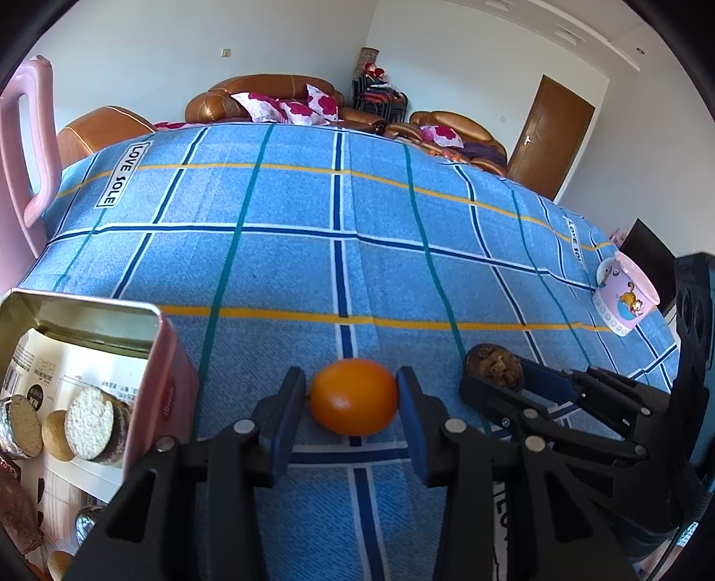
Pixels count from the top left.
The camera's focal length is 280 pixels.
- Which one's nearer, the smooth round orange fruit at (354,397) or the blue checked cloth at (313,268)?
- the smooth round orange fruit
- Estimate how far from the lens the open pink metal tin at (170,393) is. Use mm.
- about 84 mm
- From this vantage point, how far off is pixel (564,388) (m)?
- about 0.120 m
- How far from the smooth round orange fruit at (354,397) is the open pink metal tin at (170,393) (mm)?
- about 73 mm
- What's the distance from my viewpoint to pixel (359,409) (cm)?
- about 10.3 cm
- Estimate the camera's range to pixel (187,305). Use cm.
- about 14.6 cm
